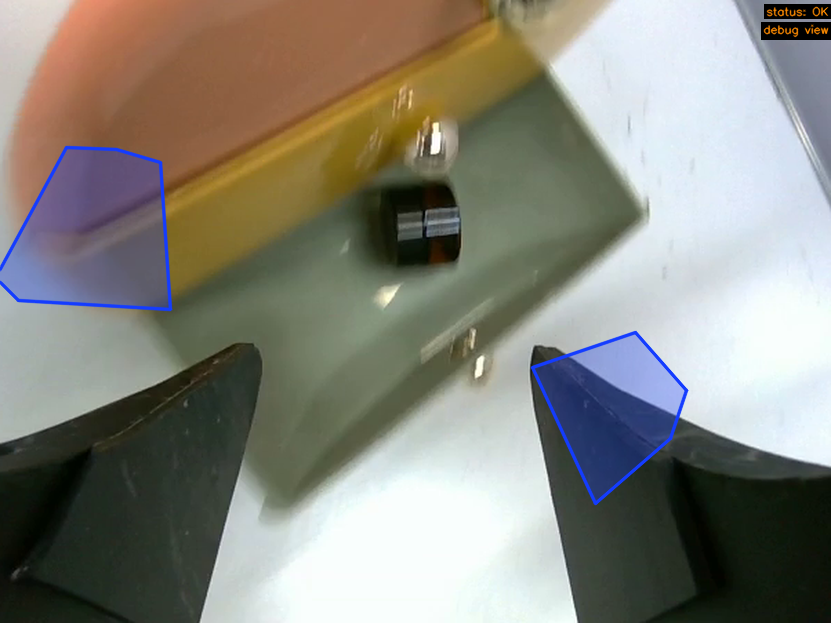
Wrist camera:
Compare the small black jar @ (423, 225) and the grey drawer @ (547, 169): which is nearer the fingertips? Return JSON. {"result": "small black jar"}
